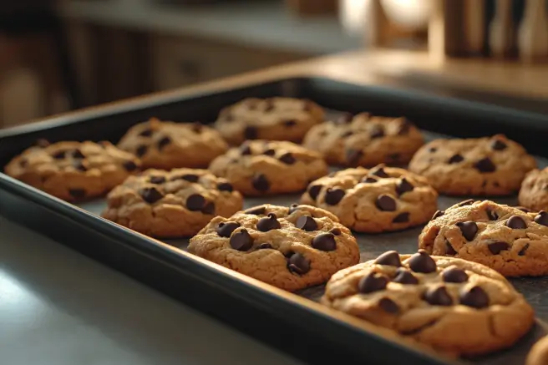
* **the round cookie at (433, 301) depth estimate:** 18.2 inches
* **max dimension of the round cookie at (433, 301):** 3.1 inches
